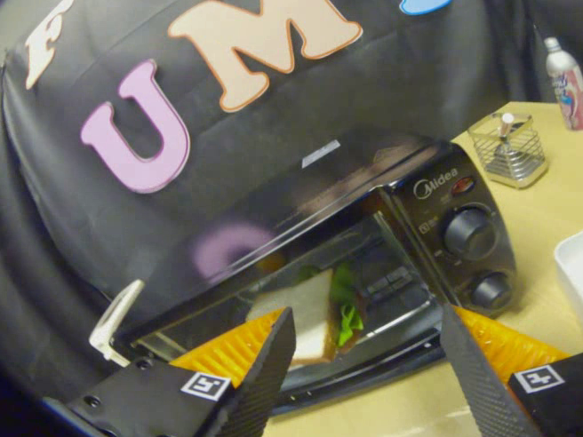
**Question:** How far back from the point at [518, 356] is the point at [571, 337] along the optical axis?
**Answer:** 5.5 cm, approximately.

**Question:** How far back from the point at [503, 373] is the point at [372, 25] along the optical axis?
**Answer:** 44.3 cm, approximately.

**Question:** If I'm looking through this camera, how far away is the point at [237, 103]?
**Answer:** The camera is 59.1 cm from the point at [237, 103].

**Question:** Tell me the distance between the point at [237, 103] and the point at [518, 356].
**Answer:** Estimated: 65.8 cm.

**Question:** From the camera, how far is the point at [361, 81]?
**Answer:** 57.1 cm.

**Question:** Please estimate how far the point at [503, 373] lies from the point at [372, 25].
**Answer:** About 72.7 cm apart.

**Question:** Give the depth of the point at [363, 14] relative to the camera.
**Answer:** Around 49.5 cm.

